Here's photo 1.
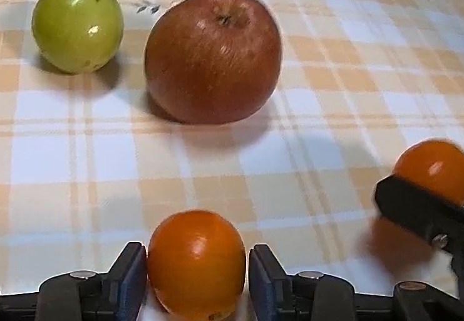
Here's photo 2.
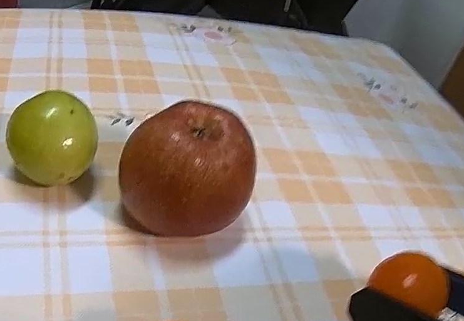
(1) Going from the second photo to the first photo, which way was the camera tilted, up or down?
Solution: down
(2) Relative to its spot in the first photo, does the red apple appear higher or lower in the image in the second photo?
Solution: lower
